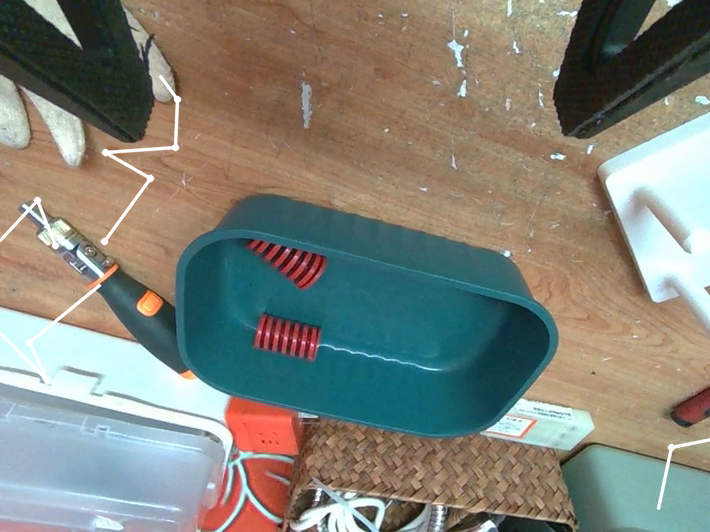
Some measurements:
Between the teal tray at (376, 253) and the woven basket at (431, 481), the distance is 24 cm.
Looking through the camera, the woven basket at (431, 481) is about 39 cm away.
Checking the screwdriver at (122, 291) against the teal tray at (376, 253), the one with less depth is the teal tray.
